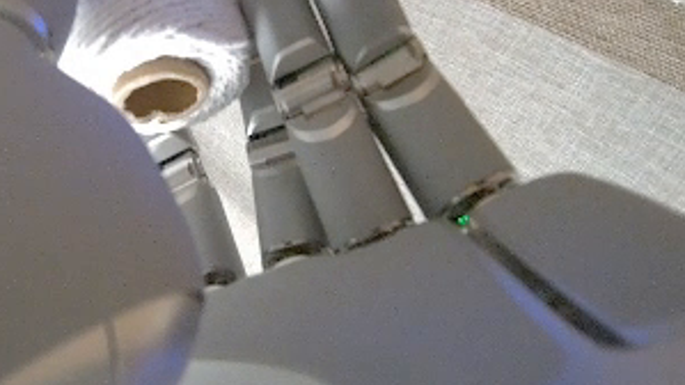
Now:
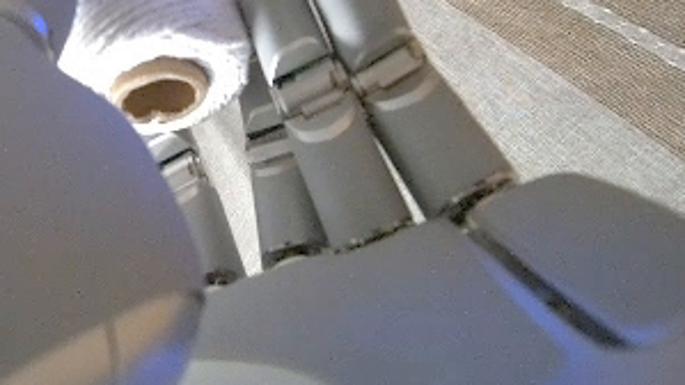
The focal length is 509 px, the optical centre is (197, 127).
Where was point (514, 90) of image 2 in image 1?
out of view
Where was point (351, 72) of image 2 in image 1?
moved
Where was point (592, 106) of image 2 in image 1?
out of view
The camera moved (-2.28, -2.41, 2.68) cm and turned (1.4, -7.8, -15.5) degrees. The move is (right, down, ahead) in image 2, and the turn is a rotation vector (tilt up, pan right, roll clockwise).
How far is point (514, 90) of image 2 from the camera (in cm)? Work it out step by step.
Same point in image 1: out of view, so can't triangulate
Depth ≈ 47.4 cm
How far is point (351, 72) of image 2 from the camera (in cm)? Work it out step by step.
Same point in image 1: it moved, so can't triangulate
Depth ≈ 11.2 cm
